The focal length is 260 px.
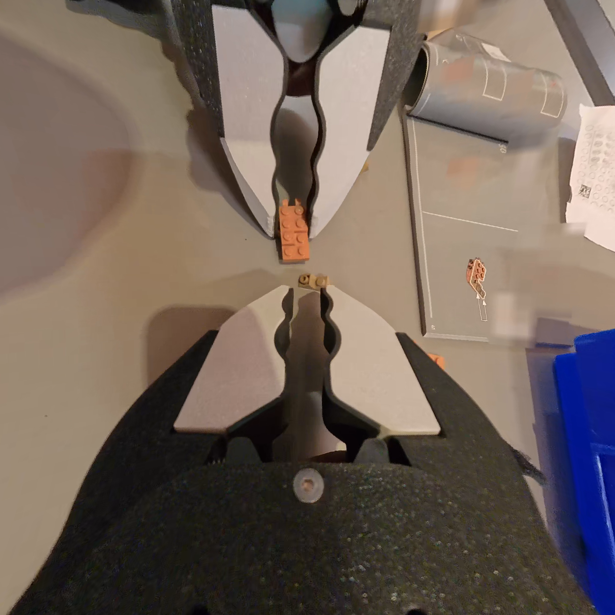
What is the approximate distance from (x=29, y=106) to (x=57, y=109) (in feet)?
0.042

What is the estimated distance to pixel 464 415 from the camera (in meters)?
0.067

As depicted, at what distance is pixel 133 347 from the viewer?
129 millimetres

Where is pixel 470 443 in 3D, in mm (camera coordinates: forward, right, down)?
(61, 39, 32)

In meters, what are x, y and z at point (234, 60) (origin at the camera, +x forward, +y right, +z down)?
(0.102, -0.029, -0.097)

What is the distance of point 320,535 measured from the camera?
1.71 inches

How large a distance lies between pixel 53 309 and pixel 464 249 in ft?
0.835

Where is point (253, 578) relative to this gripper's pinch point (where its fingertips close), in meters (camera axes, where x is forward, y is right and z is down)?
(-0.105, -0.008, 0.051)

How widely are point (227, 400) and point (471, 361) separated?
0.546 ft

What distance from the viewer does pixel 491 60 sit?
0.202 metres

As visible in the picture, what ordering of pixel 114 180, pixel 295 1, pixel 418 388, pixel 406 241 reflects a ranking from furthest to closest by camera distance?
pixel 406 241
pixel 114 180
pixel 295 1
pixel 418 388

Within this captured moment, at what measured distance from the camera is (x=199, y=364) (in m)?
0.080

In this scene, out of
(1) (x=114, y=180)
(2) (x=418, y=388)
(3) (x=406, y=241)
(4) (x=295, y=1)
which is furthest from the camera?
(3) (x=406, y=241)

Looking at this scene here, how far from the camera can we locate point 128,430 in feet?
0.204

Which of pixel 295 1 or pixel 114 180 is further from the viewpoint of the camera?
pixel 114 180

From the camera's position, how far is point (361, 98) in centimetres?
11.2

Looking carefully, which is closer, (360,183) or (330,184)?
(330,184)

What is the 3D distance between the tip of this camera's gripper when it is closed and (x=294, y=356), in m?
0.038

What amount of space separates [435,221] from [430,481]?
0.619ft

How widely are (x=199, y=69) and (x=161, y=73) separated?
0.113m

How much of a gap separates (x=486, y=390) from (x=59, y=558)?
0.203 m

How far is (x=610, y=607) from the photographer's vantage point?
132 millimetres

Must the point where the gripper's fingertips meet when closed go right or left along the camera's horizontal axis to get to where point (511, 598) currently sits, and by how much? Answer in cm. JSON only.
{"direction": "right", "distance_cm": 3.0}

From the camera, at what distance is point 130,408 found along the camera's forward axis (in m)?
0.067

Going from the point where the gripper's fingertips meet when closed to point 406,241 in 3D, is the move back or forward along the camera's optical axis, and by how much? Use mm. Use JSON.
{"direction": "forward", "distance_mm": 43}

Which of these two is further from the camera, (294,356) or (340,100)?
(294,356)

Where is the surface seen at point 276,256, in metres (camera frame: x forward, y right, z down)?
(0.160, -0.019, -0.032)
